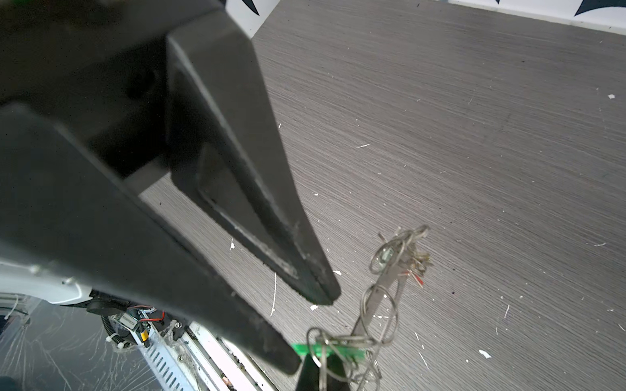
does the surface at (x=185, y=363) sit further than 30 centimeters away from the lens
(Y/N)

Y

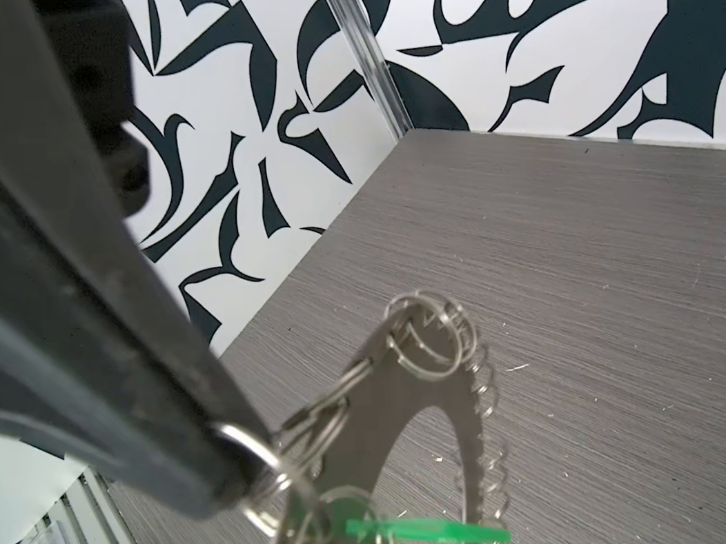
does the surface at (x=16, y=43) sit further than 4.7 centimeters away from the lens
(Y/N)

Y

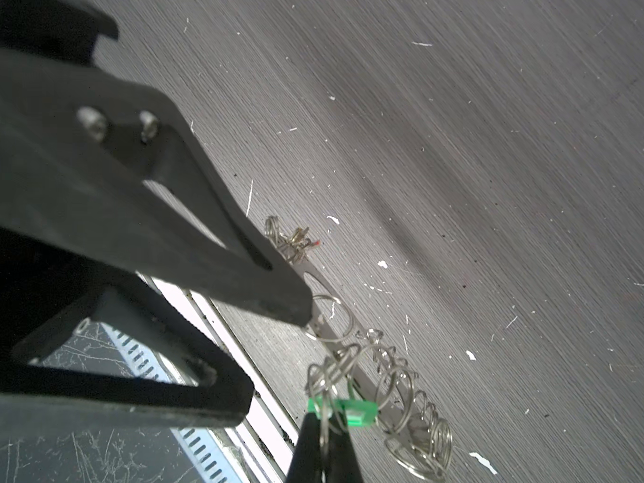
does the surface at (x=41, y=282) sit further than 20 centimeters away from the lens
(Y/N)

N

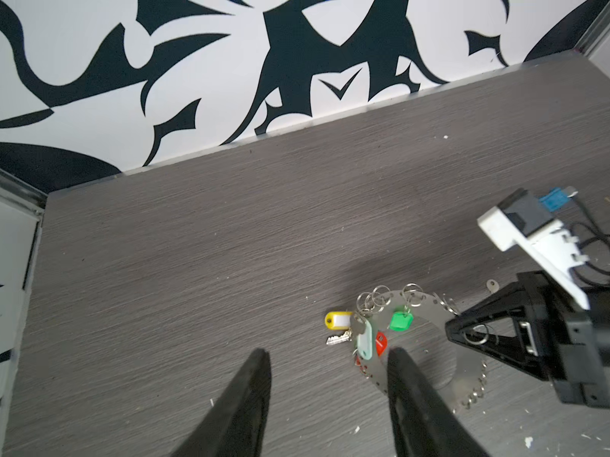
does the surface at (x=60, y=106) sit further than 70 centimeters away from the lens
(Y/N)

N

